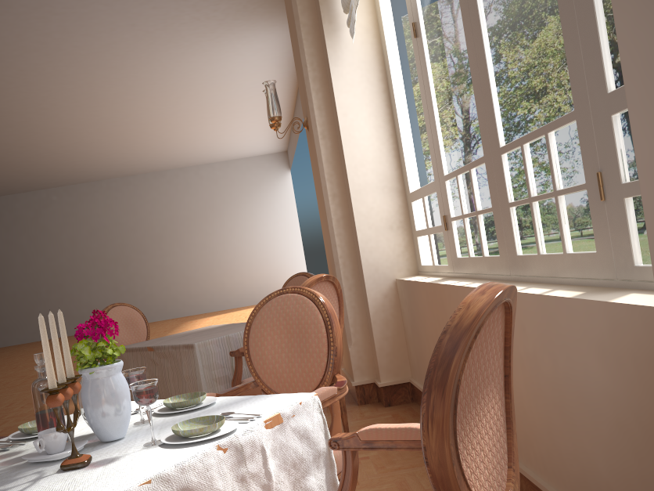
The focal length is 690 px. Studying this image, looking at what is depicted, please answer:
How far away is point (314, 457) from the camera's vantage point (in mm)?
1685

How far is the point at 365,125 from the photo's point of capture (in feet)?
14.6

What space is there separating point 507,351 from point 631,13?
70cm

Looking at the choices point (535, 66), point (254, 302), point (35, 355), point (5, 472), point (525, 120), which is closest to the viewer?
point (5, 472)

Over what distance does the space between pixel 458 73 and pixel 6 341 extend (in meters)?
18.1

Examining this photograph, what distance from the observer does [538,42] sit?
7.31 ft

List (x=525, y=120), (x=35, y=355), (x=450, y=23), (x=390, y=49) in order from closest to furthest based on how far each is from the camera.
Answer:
(x=35, y=355) → (x=525, y=120) → (x=450, y=23) → (x=390, y=49)

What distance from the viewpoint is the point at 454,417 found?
103cm

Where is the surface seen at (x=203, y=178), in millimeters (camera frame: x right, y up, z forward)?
(-3371, 1825, 18817)

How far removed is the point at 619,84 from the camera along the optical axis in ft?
5.91

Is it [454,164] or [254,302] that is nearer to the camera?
[454,164]

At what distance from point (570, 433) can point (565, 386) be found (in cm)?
14

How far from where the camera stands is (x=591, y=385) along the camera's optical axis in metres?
1.85

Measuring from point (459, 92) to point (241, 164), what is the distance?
16171 mm

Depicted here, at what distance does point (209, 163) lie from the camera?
1883 centimetres

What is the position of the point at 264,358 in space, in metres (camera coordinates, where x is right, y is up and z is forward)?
(-0.22, -0.40, 2.42)

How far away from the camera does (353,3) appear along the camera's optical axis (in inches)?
159

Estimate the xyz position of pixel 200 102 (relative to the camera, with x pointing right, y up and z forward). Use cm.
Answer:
(-220, 249, 1211)

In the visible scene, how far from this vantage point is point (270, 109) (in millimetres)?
4747

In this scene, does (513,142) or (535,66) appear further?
(513,142)

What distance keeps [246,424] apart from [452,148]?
2138 millimetres

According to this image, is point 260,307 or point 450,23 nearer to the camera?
point 260,307

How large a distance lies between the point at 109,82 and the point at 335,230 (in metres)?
6.73
